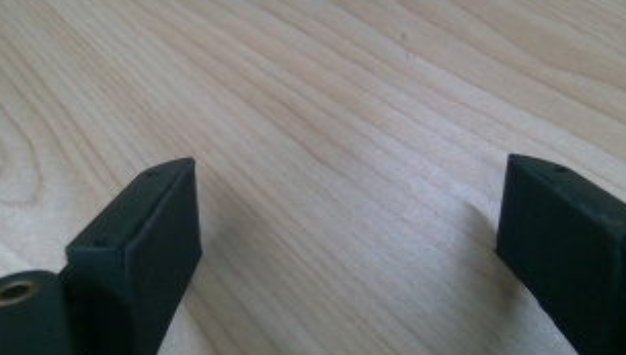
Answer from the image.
Q: How far do you reckon point (x=620, y=212) is from point (x=503, y=99)? I need it in cm.
A: Around 6.3 cm, point to point.
Q: Would point (x=331, y=13) be farther from the viewpoint than point (x=532, y=220)? Yes or no?
A: Yes
Q: camera to point (x=187, y=85) distance pls
I need it in cm.
A: Close to 12.5 cm.
Q: Estimate how far from the lens point (x=485, y=134) is. I need it in cm.
A: I'd say 11.8 cm.
Q: How far off is point (x=105, y=31) from whoever took this picture? I need it in cm.
A: Point (x=105, y=31) sits about 13.4 cm away.
